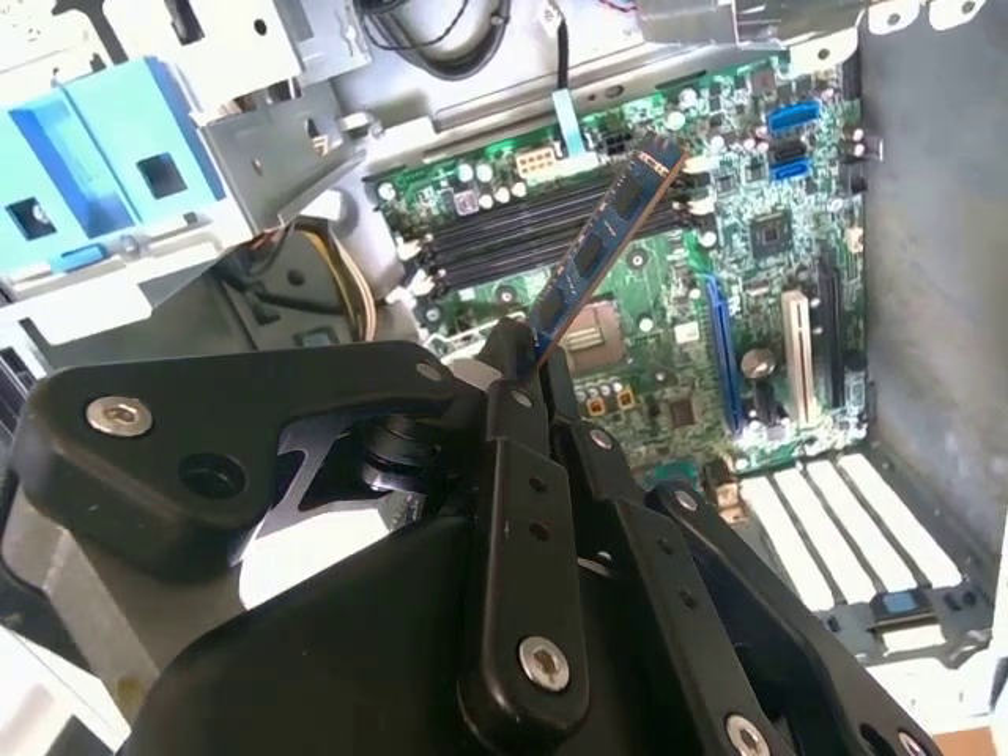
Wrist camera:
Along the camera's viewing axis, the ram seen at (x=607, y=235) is 5 inches out.
